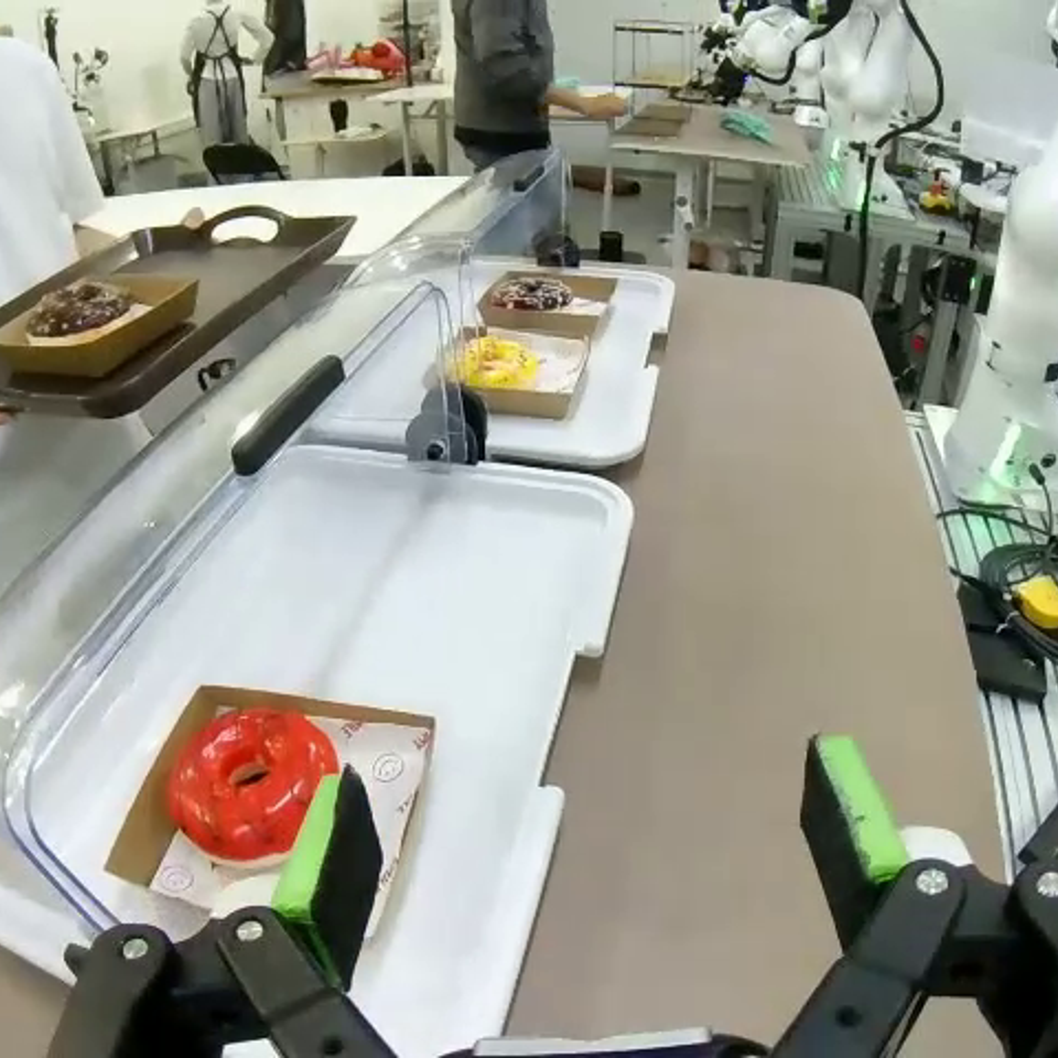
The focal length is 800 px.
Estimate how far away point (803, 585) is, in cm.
54.5
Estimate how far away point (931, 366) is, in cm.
226.1
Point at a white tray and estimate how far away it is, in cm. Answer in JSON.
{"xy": [369, 578], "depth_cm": 54.6}
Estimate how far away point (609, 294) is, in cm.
93.9
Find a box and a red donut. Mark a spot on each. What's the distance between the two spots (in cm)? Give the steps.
Box: at (578, 320), depth ≈ 84.2 cm
Red donut: at (245, 776), depth ≈ 38.3 cm
Offset across the image ≈ 41.5 cm
Depth offset = 84.2 - 38.3 = 45.9 cm
Distance = sqrt(offset across the image^2 + depth offset^2) = sqrt(41.5^2 + 45.9^2) = 61.9 cm
